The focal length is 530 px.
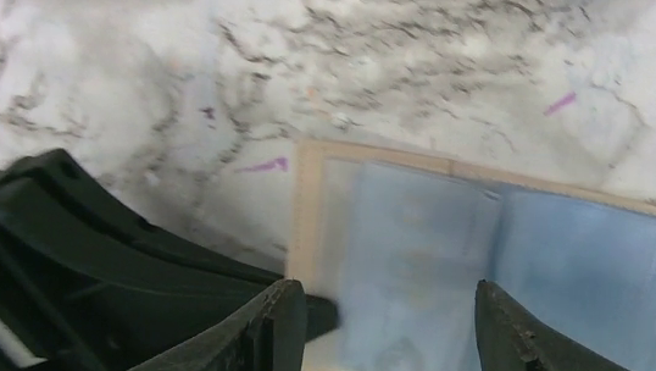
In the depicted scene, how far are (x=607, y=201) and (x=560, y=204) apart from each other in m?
0.016

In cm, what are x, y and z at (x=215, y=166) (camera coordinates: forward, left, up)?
(24.2, 4.8, 0.8)

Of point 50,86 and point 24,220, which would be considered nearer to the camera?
point 24,220

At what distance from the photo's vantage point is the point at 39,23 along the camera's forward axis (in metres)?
0.273

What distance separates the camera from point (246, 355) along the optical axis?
9.8 centimetres

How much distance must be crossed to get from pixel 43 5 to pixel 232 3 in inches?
4.05

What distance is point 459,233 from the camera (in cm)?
19.6

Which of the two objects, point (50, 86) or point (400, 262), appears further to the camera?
point (50, 86)

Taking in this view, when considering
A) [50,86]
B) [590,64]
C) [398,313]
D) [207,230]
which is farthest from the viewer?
[50,86]

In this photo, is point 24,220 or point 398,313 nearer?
point 24,220

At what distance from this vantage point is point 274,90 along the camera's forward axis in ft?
0.729

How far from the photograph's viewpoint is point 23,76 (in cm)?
28.4

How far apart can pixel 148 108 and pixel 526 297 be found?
0.183 meters

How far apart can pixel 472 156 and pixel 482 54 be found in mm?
36

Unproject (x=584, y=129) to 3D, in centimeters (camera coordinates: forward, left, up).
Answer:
(17.0, -8.7, 1.9)

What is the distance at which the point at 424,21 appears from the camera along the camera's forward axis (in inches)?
7.46

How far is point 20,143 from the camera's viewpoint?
29.5 cm

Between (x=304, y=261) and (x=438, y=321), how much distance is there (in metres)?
0.063

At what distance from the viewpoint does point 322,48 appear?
209mm

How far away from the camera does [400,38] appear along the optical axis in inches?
7.66

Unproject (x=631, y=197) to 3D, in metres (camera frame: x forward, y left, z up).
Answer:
(0.166, -0.102, -0.004)

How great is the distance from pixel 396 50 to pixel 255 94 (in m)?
0.063

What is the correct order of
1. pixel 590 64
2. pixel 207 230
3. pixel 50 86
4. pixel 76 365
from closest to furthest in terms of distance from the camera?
pixel 590 64 → pixel 76 365 → pixel 207 230 → pixel 50 86
